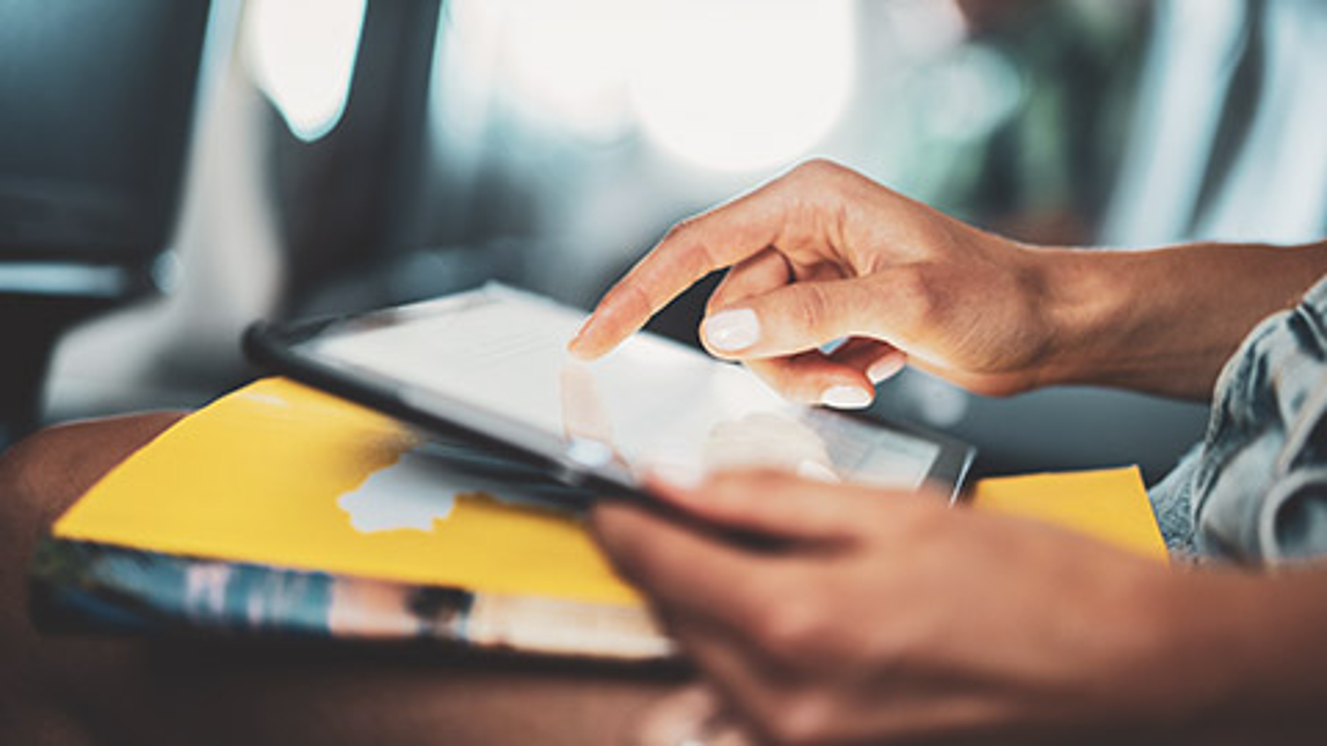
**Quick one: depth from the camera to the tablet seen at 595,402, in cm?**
29.3

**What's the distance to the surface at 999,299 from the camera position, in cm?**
36.0

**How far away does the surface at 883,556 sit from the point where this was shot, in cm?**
17.6

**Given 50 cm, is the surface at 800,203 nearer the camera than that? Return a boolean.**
True

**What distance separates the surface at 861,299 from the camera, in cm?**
34.6

